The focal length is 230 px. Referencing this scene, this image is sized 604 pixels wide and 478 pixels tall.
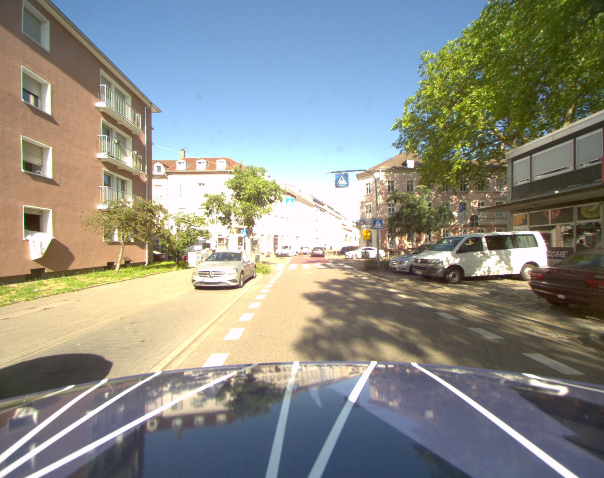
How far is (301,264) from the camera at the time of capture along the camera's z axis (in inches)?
773

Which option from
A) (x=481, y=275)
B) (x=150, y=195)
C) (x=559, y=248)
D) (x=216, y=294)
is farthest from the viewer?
(x=150, y=195)

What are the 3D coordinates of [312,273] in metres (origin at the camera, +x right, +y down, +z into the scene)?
(0.55, 1.94, 12.74)

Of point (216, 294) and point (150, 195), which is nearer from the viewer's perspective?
point (216, 294)

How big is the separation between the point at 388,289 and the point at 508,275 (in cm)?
632

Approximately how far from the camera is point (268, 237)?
38459mm

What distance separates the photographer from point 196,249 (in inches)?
1093

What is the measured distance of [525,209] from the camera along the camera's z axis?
46.5 feet

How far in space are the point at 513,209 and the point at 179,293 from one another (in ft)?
63.5

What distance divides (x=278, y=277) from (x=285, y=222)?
32952 millimetres

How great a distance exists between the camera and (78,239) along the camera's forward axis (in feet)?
36.8

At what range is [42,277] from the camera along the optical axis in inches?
382

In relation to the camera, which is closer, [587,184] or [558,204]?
[587,184]

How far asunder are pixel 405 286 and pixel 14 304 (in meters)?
12.4

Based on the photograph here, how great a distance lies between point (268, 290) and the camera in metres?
8.61

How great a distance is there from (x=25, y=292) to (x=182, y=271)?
746cm

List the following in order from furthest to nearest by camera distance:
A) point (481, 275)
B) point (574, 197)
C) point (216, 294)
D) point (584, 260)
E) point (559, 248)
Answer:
point (559, 248), point (574, 197), point (481, 275), point (216, 294), point (584, 260)

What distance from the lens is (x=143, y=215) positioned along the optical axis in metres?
11.3

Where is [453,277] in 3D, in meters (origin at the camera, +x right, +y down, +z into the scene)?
(5.81, 1.47, 8.91)

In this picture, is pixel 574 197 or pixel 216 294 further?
pixel 574 197

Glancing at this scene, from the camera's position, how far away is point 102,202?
10932 mm

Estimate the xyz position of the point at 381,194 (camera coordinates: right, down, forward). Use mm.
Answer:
(11170, -6249, 32847)

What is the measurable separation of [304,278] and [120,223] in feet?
31.3
